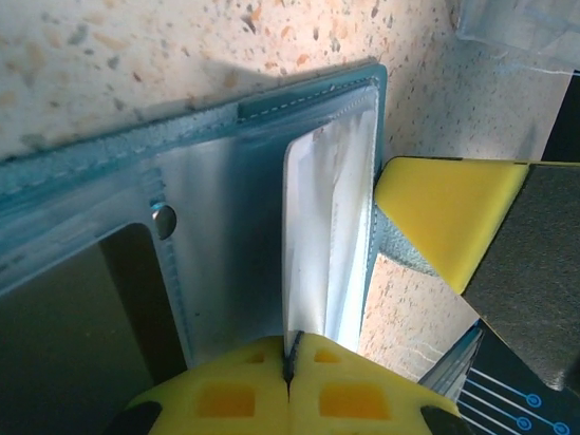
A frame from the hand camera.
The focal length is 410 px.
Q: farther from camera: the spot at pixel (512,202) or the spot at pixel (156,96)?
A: the spot at pixel (512,202)
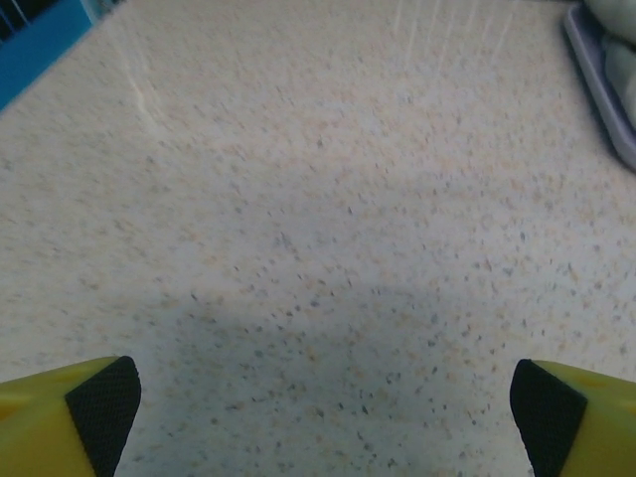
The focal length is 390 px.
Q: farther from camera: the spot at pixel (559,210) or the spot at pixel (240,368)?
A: the spot at pixel (559,210)
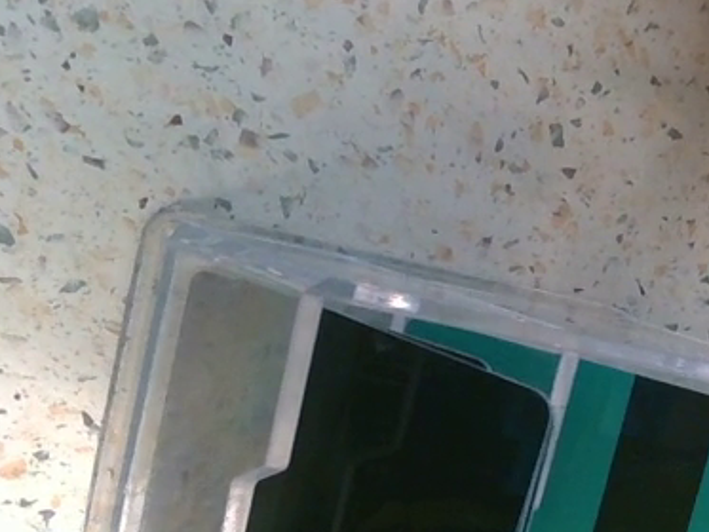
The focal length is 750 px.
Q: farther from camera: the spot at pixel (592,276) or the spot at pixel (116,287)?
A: the spot at pixel (592,276)
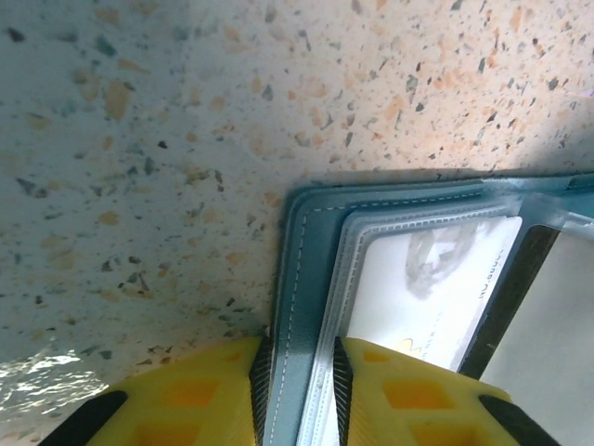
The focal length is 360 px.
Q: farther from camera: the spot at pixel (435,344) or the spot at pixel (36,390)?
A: the spot at pixel (435,344)
